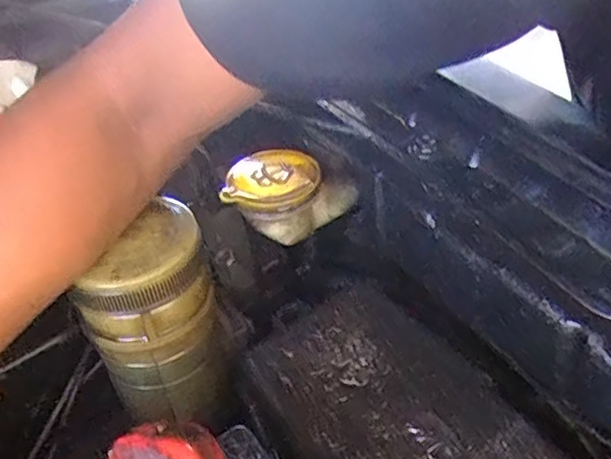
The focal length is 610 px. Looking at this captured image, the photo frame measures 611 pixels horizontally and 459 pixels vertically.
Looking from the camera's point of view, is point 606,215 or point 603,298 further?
point 606,215

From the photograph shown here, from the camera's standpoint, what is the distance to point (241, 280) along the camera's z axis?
1.524 ft

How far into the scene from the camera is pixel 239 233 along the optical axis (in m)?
0.449

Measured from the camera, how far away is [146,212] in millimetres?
342

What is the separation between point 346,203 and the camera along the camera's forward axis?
1.389ft

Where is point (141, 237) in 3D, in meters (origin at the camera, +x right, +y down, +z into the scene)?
(-0.089, 0.004, 0.332)

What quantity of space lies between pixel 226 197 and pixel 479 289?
0.160 meters

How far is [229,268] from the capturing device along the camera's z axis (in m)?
0.456

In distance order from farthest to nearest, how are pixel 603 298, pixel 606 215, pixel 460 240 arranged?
1. pixel 460 240
2. pixel 606 215
3. pixel 603 298

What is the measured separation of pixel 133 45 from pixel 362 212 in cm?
18.8

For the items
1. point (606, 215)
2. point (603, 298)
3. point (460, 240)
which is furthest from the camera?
point (460, 240)

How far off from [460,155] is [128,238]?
190mm

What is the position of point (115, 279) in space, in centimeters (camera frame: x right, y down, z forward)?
(-9.7, 2.6, 31.3)

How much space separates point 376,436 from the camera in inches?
12.41

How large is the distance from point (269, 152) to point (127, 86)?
13.0cm

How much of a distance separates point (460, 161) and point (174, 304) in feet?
0.592

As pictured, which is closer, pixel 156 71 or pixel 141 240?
pixel 156 71

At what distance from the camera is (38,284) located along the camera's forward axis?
11.37 inches

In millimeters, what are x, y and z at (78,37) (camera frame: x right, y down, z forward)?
(-208, -176, 561)

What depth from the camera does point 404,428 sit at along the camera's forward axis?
316mm

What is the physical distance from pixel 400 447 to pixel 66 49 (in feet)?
1.476

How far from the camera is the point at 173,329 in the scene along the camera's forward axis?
348mm

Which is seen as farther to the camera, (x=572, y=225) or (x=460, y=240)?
(x=460, y=240)
